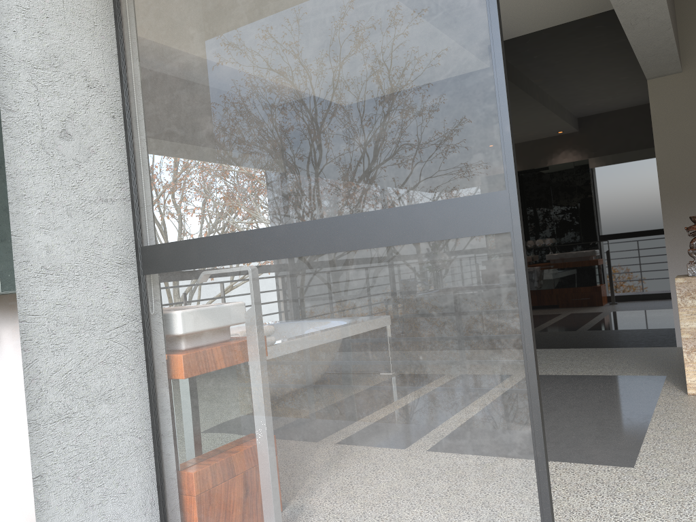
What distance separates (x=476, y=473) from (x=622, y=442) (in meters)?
0.73

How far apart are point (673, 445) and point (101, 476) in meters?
2.41

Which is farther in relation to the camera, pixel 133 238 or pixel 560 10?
pixel 560 10

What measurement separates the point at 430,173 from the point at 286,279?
7.21 feet

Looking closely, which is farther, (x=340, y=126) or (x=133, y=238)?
(x=340, y=126)

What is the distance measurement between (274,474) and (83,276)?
1.22 m

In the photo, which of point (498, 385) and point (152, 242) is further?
point (152, 242)

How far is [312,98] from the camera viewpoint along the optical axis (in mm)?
3679

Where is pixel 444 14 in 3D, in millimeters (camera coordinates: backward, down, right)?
(-4027, -1606, 647)

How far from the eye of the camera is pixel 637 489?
7.53ft

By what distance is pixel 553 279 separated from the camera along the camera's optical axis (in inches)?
224

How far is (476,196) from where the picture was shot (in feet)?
4.52

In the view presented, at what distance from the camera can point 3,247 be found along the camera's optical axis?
2.23m

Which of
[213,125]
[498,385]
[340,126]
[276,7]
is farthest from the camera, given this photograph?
[276,7]

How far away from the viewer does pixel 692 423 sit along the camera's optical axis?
9.92ft

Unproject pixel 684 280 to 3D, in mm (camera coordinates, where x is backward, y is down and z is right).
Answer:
(-3559, 150, 1985)

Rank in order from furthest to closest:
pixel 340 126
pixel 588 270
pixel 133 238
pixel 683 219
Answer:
pixel 588 270 → pixel 683 219 → pixel 340 126 → pixel 133 238

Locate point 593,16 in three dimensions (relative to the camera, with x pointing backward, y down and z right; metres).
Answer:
(-5.43, -2.15, 2.21)

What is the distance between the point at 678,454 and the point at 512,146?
201cm

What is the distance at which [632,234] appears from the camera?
209 inches

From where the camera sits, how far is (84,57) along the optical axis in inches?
74.6

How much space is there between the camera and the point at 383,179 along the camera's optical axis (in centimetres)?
259

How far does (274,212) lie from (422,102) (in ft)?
10.2
